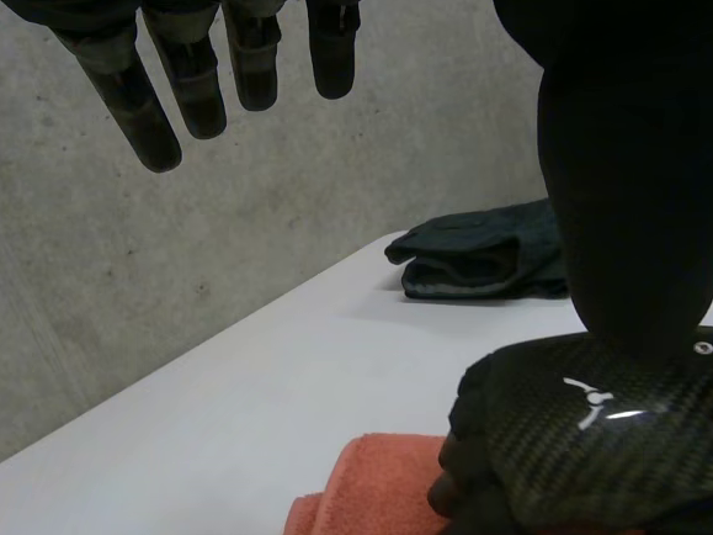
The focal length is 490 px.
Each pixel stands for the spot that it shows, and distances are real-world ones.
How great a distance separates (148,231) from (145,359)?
0.182 m

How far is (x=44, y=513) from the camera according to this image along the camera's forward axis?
0.432 meters

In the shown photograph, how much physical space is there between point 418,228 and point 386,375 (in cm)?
27.8

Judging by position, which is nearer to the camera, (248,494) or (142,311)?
(248,494)

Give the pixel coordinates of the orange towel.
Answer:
(373,496)

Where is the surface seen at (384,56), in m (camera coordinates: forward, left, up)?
(1.017, -0.059, 0.441)

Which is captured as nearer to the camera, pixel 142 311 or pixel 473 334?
pixel 473 334

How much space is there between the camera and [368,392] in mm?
470

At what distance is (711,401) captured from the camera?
16.4cm

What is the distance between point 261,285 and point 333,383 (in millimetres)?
352

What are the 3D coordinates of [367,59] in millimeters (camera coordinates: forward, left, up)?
(981, -22, 419)

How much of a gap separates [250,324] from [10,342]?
0.308 metres

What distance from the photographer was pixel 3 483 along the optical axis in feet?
1.662

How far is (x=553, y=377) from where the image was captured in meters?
0.194

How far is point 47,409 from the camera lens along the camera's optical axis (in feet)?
1.941

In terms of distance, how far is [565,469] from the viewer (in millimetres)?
168

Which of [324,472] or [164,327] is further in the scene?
[164,327]

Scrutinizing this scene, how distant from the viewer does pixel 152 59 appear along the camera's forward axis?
67.3cm
